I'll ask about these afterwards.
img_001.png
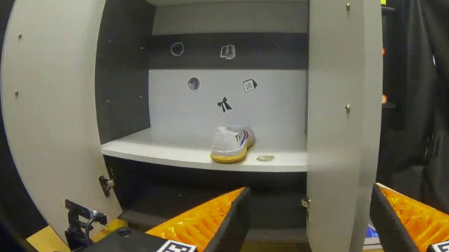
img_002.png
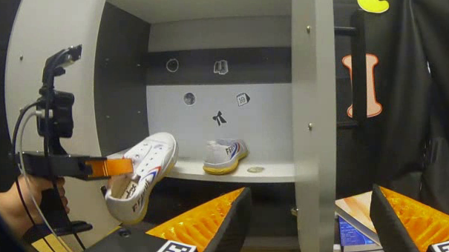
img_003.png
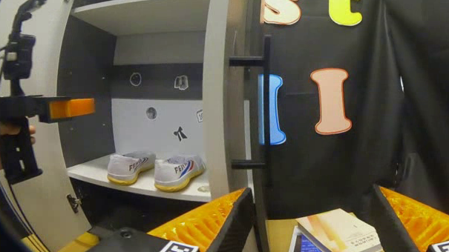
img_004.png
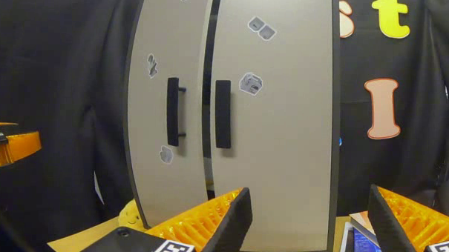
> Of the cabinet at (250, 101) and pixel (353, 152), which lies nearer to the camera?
the cabinet at (250, 101)
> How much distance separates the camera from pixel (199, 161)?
499 mm
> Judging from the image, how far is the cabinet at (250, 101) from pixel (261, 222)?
299 mm
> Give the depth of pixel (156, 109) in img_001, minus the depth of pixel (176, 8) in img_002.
162 mm
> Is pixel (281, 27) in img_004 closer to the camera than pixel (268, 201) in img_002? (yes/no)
yes
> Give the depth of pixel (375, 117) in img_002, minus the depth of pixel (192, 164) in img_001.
398 mm
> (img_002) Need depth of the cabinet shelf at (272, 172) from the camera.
478 mm
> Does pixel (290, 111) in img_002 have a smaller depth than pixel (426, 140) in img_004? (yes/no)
yes
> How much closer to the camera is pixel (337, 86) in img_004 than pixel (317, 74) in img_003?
454 mm
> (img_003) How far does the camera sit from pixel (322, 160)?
930 mm
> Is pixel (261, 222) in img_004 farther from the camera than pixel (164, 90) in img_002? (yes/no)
no
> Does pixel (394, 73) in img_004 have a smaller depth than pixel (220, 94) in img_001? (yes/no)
no
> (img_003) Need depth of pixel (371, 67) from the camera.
862 mm
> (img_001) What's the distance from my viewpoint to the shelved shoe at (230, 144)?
443 mm
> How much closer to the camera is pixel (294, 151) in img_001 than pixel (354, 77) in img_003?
363 mm
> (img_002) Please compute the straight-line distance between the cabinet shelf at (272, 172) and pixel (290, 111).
283 mm
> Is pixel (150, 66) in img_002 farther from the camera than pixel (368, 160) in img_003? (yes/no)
no
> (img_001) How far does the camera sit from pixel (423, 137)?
794 mm
